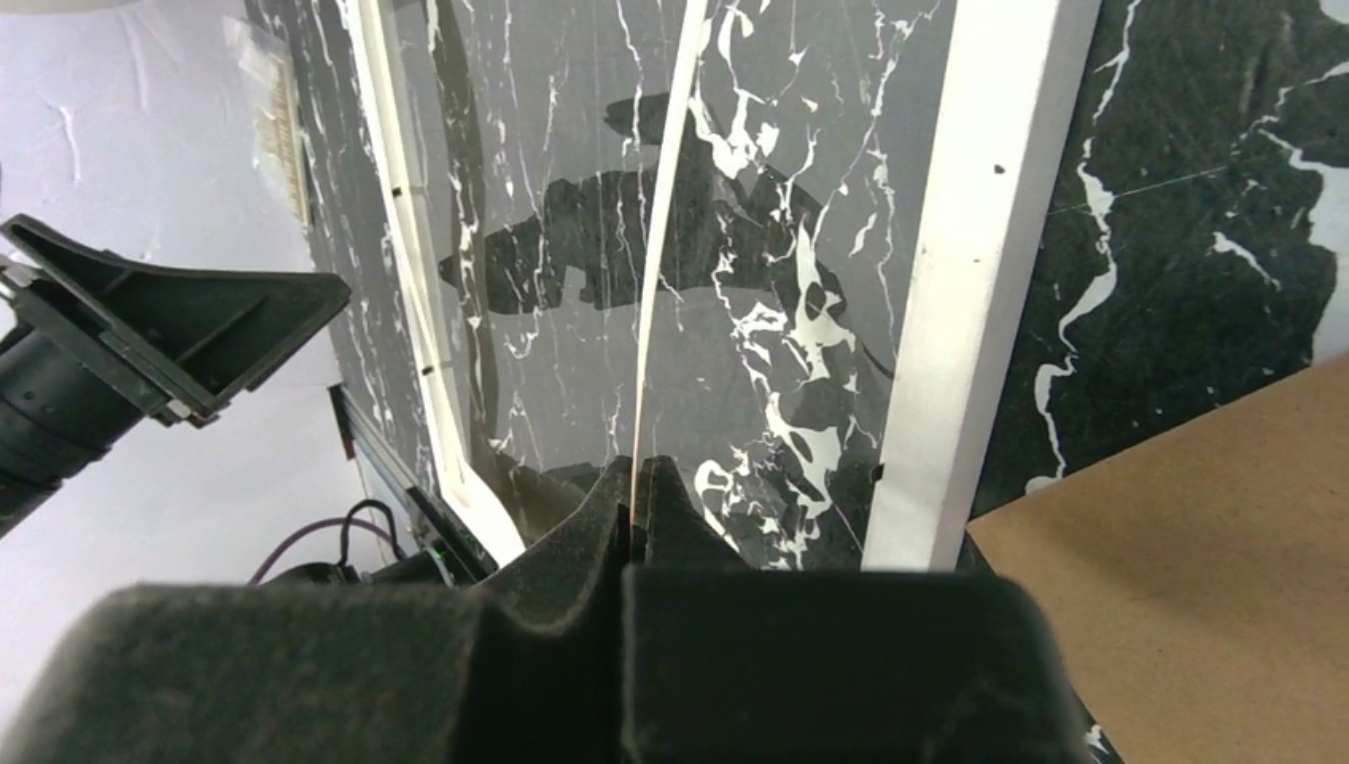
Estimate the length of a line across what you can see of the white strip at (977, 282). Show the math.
Real size ≈ 2.1 cm
Endpoints: (914, 267), (1025, 294)
Apparent size = √((1025 - 914)² + (294 - 267)²) = 114 px
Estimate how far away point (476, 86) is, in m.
0.281
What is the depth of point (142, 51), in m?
0.537
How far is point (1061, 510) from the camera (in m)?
0.137
